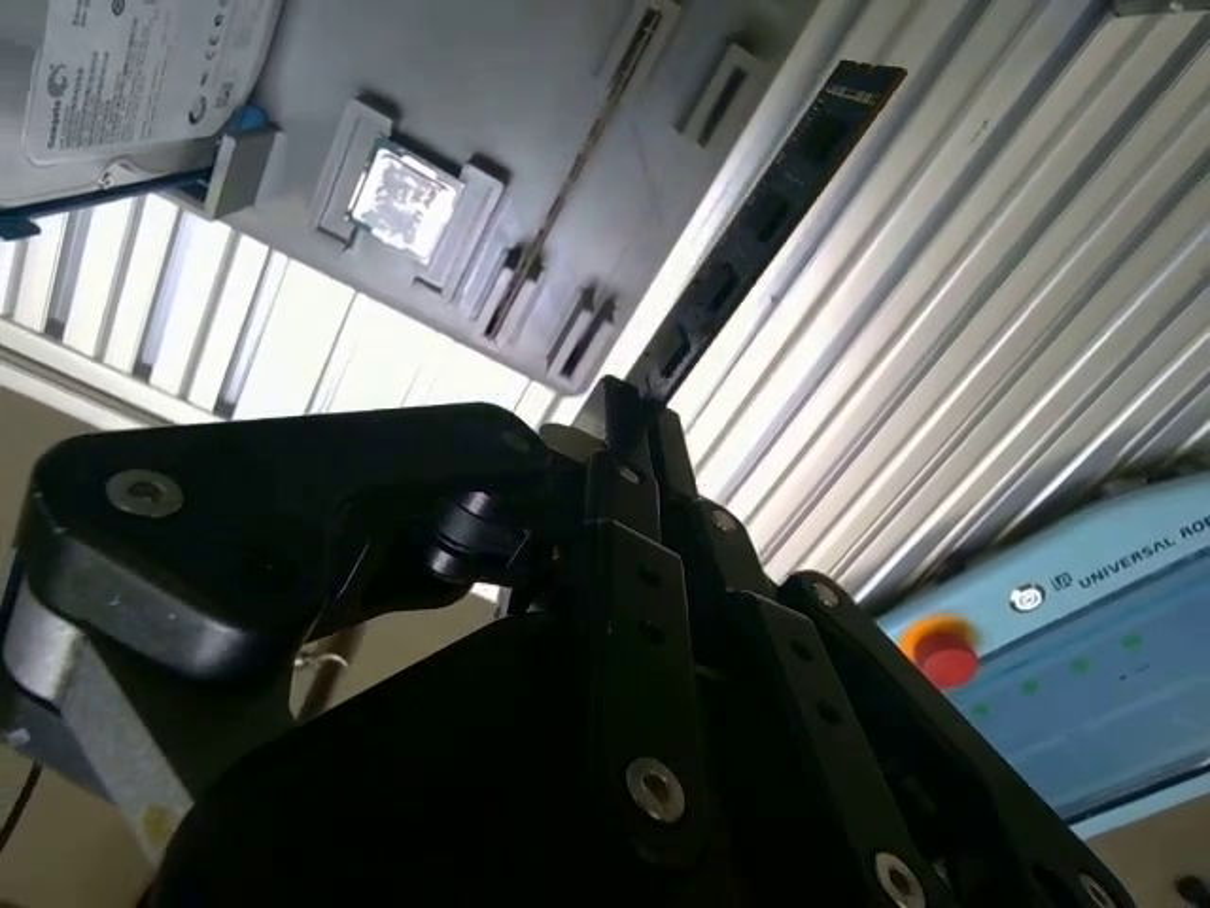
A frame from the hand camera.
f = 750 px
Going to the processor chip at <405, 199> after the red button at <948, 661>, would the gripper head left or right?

left

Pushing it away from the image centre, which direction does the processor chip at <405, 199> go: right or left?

left

